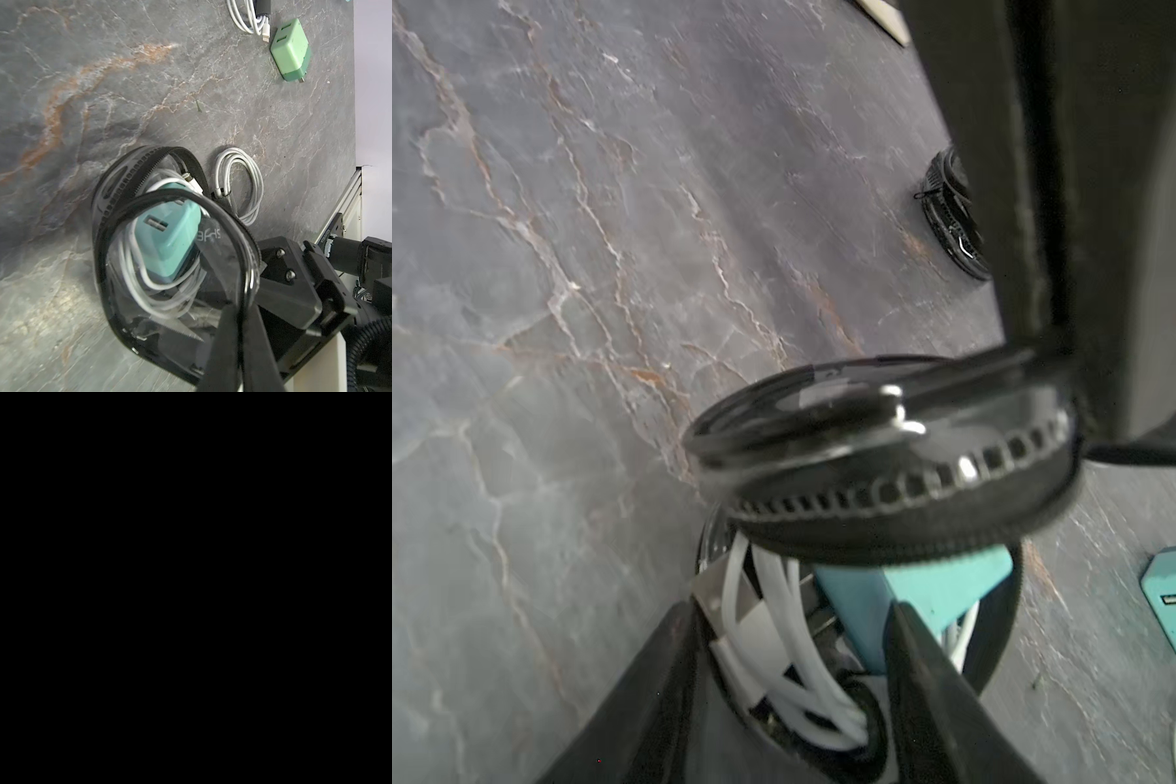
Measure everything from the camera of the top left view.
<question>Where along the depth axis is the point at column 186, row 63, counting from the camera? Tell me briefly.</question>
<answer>Roughly 17.3 cm.</answer>
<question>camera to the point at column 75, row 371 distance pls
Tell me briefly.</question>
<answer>Somewhere near 14.6 cm.</answer>
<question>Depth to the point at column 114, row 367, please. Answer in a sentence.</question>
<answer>It's about 16.1 cm away.</answer>
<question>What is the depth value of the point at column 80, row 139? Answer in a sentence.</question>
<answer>The camera is 13.6 cm from the point at column 80, row 139.</answer>
